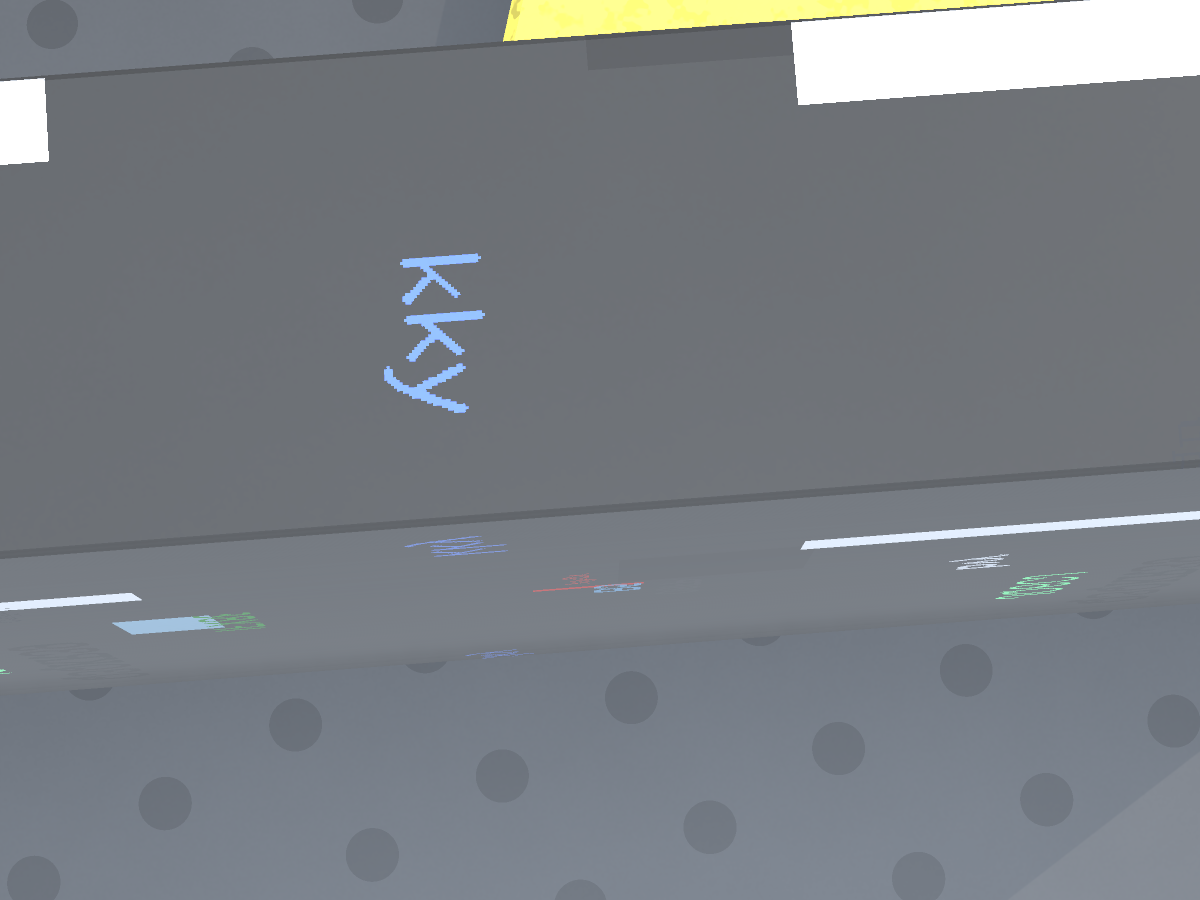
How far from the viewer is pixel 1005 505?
0.362 meters

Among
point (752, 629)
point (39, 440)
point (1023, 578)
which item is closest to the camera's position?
point (39, 440)

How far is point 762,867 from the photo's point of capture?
525 mm

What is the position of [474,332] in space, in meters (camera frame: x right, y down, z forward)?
(-0.014, -0.013, 0.342)

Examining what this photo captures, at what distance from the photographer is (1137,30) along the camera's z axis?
0.347 meters

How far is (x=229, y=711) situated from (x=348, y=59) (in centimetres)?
20.6

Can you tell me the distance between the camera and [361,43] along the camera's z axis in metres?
0.545

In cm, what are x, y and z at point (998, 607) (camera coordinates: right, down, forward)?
(6.5, 2.6, 50.6)

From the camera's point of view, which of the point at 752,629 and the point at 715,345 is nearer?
the point at 715,345

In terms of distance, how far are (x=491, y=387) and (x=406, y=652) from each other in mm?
169

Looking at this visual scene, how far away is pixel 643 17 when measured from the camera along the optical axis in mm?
521

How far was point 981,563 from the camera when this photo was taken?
43.0 centimetres

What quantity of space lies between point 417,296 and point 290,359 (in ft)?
0.052

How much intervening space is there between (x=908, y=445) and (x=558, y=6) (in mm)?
200

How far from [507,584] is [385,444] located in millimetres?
72

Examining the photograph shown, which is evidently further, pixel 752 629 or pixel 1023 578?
pixel 752 629

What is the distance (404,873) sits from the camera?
1.722 feet

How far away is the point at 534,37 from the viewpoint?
1.707 feet

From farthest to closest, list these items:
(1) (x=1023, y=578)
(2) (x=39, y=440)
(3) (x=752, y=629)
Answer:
(3) (x=752, y=629) → (1) (x=1023, y=578) → (2) (x=39, y=440)

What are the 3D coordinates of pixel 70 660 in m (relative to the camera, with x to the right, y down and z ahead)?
(-0.081, 0.032, 0.471)

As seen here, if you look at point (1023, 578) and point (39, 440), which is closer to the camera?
point (39, 440)

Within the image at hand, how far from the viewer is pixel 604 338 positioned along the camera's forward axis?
0.342m
